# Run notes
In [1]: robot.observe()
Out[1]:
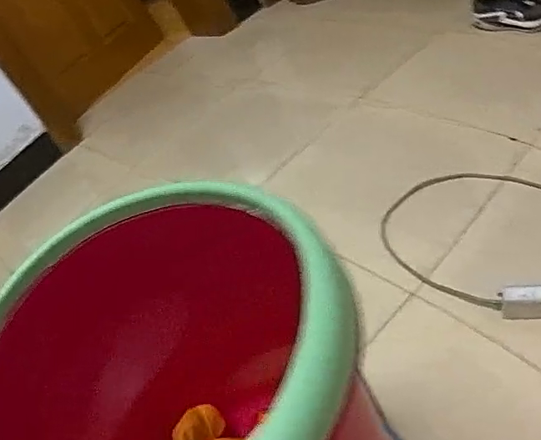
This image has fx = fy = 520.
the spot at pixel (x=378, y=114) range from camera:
131.8 centimetres.
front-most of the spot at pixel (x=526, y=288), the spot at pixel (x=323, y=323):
The spot at pixel (x=323, y=323).
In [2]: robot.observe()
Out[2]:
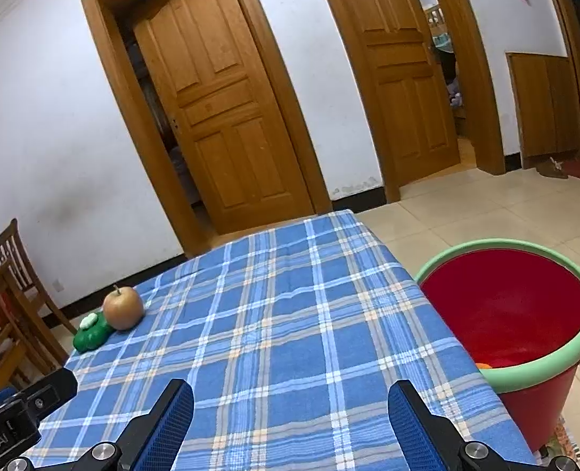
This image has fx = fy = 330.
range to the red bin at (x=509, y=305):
39.9 centimetres.
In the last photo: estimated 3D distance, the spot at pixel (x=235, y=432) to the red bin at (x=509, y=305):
41.1 centimetres.
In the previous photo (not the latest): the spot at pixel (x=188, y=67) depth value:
204.9 centimetres.
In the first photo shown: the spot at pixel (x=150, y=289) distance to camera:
33.9 centimetres.
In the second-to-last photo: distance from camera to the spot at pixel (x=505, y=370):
69.8 centimetres.
